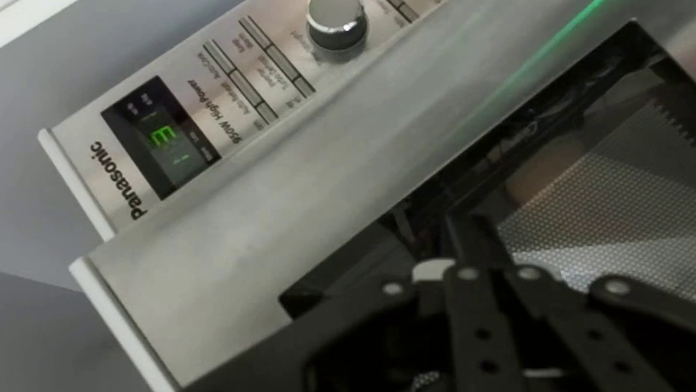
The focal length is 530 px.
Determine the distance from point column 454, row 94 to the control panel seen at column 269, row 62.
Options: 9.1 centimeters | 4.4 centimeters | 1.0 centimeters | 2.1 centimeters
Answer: 9.1 centimeters
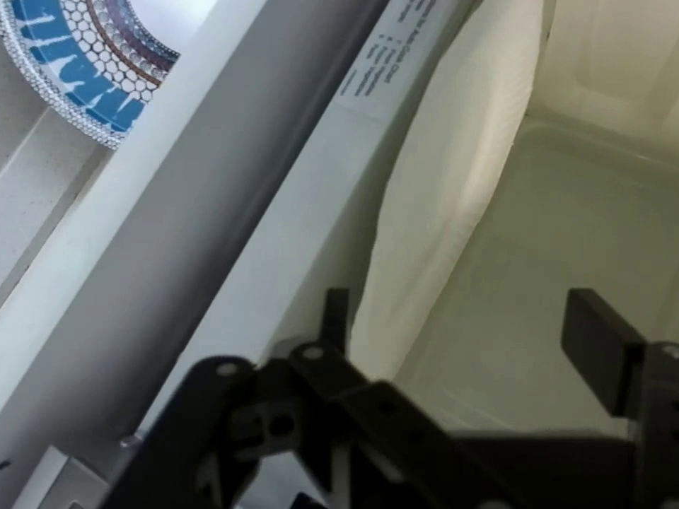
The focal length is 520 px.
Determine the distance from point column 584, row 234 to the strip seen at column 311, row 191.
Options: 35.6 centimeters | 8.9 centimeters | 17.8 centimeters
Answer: 35.6 centimeters
